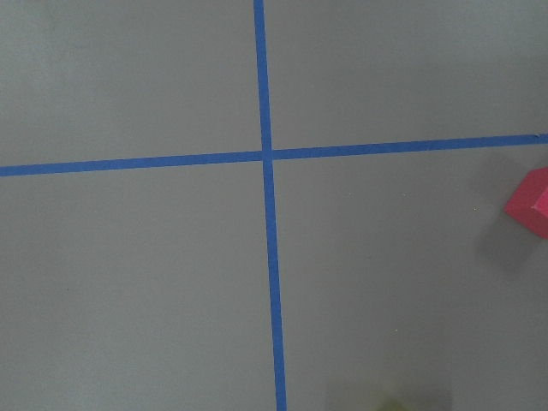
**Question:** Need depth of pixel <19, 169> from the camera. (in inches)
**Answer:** 15.9 inches

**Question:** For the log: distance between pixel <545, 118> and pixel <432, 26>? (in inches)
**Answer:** 5.7 inches

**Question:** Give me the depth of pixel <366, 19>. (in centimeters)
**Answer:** 39.9 centimeters

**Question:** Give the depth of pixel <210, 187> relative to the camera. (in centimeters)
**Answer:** 39.9 centimeters

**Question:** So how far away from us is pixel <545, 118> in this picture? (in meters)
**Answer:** 0.392 meters

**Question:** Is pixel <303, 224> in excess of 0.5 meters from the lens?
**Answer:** no

